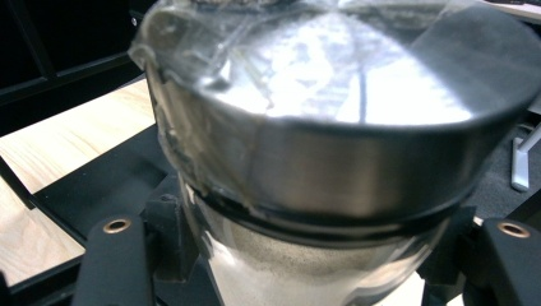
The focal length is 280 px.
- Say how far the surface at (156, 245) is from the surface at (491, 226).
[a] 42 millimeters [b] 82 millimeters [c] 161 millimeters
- [b] 82 millimeters
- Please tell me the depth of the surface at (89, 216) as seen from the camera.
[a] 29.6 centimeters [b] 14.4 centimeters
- [a] 29.6 centimeters
